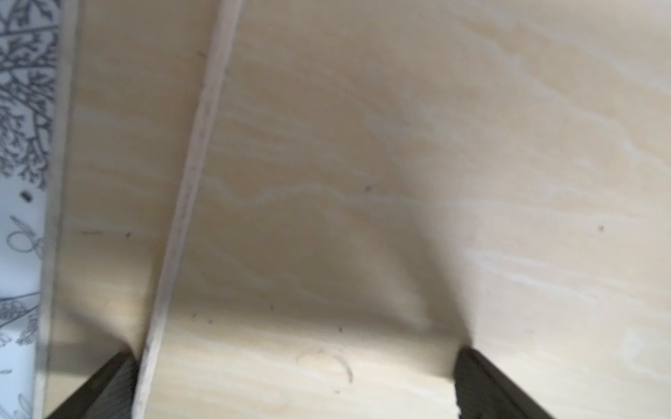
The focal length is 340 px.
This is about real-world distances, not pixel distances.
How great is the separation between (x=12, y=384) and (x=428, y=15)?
0.479 ft

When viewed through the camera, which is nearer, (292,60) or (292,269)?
(292,60)

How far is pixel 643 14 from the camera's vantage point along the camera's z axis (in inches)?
2.87

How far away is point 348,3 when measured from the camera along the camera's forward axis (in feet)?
0.205

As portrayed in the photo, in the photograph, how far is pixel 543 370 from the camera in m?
0.124

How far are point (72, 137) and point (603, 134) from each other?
0.381 ft

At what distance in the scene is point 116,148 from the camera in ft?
0.222

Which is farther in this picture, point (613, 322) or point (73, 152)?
point (613, 322)

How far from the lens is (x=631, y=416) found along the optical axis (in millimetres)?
149

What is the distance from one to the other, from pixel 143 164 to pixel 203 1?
1.35 inches

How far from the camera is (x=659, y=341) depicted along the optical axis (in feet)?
0.414

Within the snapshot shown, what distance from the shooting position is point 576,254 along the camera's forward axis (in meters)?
0.101

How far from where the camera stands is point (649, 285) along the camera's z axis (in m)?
0.111

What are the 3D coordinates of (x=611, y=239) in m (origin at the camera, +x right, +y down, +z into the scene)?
(0.069, 0.006, 0.099)

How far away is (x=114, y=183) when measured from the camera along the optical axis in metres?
0.071

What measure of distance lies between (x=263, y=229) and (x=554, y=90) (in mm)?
69

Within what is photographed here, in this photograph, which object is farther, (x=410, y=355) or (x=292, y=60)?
(x=410, y=355)

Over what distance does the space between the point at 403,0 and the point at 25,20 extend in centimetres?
7.2

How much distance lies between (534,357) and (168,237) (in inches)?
4.47

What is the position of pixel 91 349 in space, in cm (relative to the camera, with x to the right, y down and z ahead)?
(-7.0, 3.7, 9.5)

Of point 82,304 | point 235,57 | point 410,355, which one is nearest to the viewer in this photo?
point 235,57

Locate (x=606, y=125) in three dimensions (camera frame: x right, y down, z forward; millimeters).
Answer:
(59, -18, 83)

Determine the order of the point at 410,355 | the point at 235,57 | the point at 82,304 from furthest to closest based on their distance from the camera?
1. the point at 410,355
2. the point at 82,304
3. the point at 235,57
